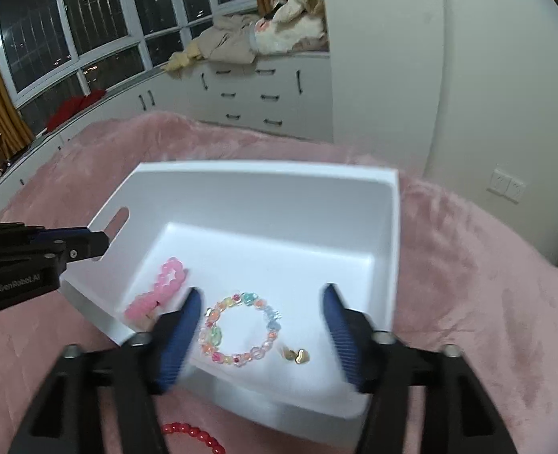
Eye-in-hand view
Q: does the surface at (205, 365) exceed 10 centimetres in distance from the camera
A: yes
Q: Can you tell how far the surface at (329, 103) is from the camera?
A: approximately 114.3 centimetres
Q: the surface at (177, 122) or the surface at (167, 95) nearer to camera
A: the surface at (177, 122)
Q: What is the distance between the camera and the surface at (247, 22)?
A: approximately 125.8 centimetres
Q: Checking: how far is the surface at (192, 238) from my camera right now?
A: approximately 30.3 centimetres
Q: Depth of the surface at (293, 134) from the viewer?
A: approximately 143.5 centimetres
